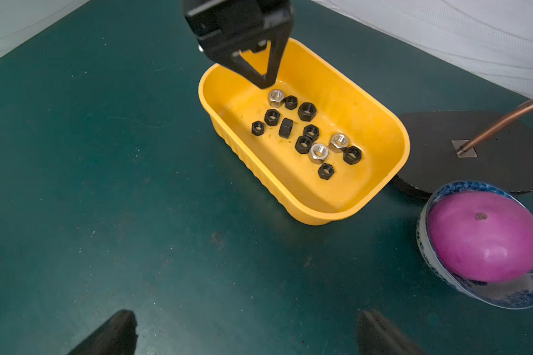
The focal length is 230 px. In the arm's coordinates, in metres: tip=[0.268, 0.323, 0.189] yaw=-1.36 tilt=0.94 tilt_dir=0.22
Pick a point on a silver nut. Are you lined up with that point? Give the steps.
Silver nut: pixel (318, 153)
Where the gripper would land, going straight down: (242, 323)
Error right in the picture ≈ 0.107 m
Error up in the picture ≈ 0.201 m
Picture right, in the arm's axes = (cos(yaw), sin(yaw)) = (cos(-1.36), sin(-1.36)) = (0.209, -0.978)
Picture up, in the arm's axes = (-sin(yaw), cos(yaw)) = (0.978, 0.209)
Move = error right * picture right + error up * picture up = 0.107 * (0.209, -0.978) + 0.201 * (0.978, 0.209) = (0.219, -0.063) m
New position = tip + move = (0.268, 0.323) + (0.219, -0.063) = (0.487, 0.260) m
Length of the move = sqrt(0.219^2 + (-0.063)^2) = 0.228 m
Lined up (within 0.02 m)? 0.228 >= 0.02, so no
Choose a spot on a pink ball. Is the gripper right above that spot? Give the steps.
Pink ball: pixel (485, 233)
Where the gripper would land, going straight down: (242, 323)
Error right in the picture ≈ 0.220 m
Error up in the picture ≈ 0.069 m
Picture right, in the arm's axes = (cos(yaw), sin(yaw)) = (cos(-1.36), sin(-1.36)) = (0.209, -0.978)
Picture up, in the arm's axes = (-sin(yaw), cos(yaw)) = (0.978, 0.209)
Move = error right * picture right + error up * picture up = 0.220 * (0.209, -0.978) + 0.069 * (0.978, 0.209) = (0.113, -0.201) m
New position = tip + move = (0.268, 0.323) + (0.113, -0.201) = (0.381, 0.122) m
Length of the move = sqrt(0.113^2 + (-0.201)^2) = 0.231 m
Lined up (within 0.02 m)? 0.231 >= 0.02, so no
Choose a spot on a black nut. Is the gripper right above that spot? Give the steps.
Black nut: pixel (307, 111)
Where the gripper would land, going straight down: (242, 323)
Error right in the picture ≈ 0.097 m
Error up in the picture ≈ 0.267 m
Picture right, in the arm's axes = (cos(yaw), sin(yaw)) = (cos(-1.36), sin(-1.36)) = (0.209, -0.978)
Picture up, in the arm's axes = (-sin(yaw), cos(yaw)) = (0.978, 0.209)
Move = error right * picture right + error up * picture up = 0.097 * (0.209, -0.978) + 0.267 * (0.978, 0.209) = (0.281, -0.039) m
New position = tip + move = (0.268, 0.323) + (0.281, -0.039) = (0.549, 0.284) m
Length of the move = sqrt(0.281^2 + (-0.039)^2) = 0.284 m
Lined up (within 0.02 m)? 0.284 >= 0.02, so no
